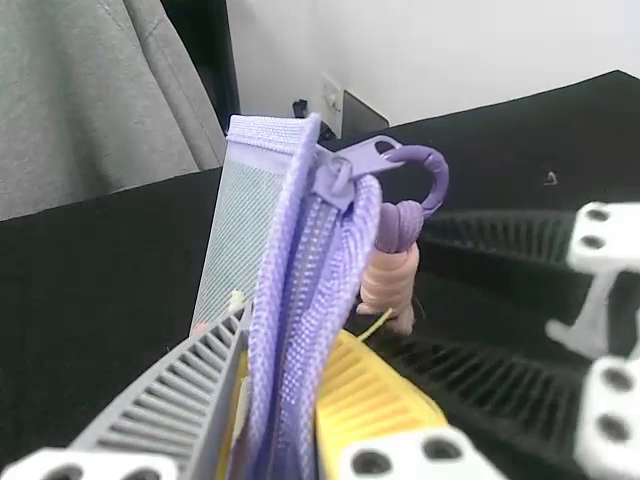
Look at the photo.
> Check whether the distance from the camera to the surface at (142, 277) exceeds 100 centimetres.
No.
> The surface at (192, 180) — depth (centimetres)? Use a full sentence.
Seen from the camera, the surface at (192, 180) lies at a depth of 56.6 centimetres.
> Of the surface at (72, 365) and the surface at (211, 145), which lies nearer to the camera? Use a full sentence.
Of the surface at (72, 365) and the surface at (211, 145), the lower depth value goes to the surface at (72, 365).
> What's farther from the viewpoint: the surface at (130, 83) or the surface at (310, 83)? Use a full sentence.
Of the surface at (130, 83) and the surface at (310, 83), the one farther from the camera is the surface at (310, 83).
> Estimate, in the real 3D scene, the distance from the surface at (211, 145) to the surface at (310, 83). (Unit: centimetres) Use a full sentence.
The distance of the surface at (211, 145) from the surface at (310, 83) is about 129.1 centimetres.
